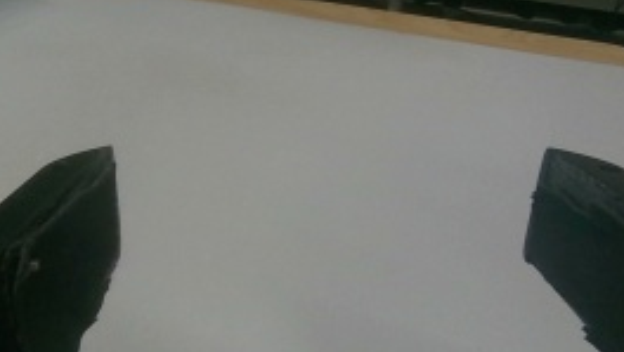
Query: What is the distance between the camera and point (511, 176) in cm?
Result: The depth is 29.1 cm.
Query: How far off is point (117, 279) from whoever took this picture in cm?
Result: Roughly 22.0 cm.
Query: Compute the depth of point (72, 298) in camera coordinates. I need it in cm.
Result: Approximately 7.4 cm.
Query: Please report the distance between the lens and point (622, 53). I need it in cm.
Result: The camera is 47.0 cm from point (622, 53).
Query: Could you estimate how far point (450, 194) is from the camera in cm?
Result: I'd estimate 27.5 cm.
